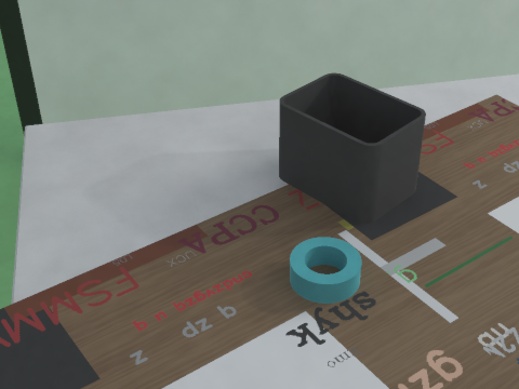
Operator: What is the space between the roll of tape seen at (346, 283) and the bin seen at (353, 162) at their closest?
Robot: 48mm
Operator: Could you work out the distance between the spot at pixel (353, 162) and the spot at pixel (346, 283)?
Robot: 105mm
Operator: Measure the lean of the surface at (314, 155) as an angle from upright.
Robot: 0°
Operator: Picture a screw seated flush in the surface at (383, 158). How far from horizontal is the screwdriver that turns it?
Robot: 0°
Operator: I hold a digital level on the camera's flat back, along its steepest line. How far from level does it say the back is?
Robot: 54°
